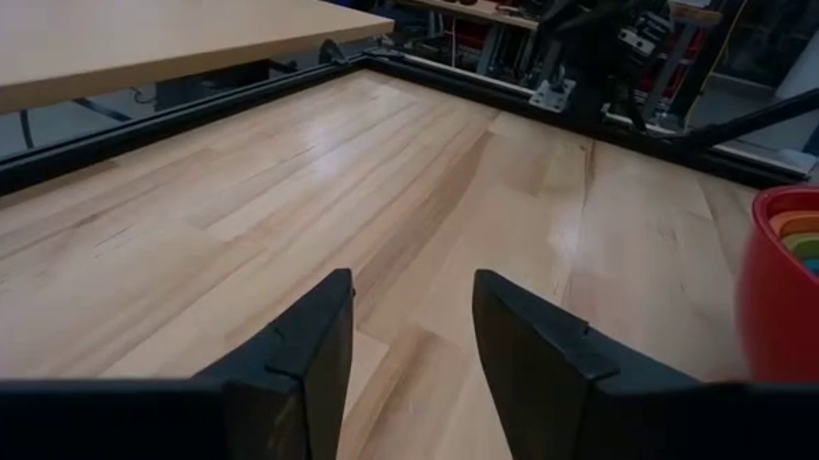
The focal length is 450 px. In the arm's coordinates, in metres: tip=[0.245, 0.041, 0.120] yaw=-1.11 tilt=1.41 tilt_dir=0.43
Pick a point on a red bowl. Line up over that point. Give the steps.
Red bowl: pixel (778, 292)
Going straight down, the gripper lands: below the picture
Offset right in the picture ≈ 0.193 m
Offset up in the picture ≈ 0.084 m
Picture right, in the arm's axes = (cos(yaw), sin(yaw)) = (cos(-1.11), sin(-1.11)) = (0.445, -0.896)
Picture up, in the arm's axes = (-sin(yaw), cos(yaw)) = (0.896, 0.445)
Move = offset right × picture right + offset up × picture up = 0.193 × (0.445, -0.896) + 0.084 × (0.896, 0.445) = (0.161, -0.136) m
Goal = tip + move = (0.245, 0.041) + (0.161, -0.136) = (0.406, -0.095) m
Length of the move = √(0.161² + (-0.136)²) = 0.211 m
Lined up to begin with (within 0.02 m)? 0.211 ≥ 0.02, so no
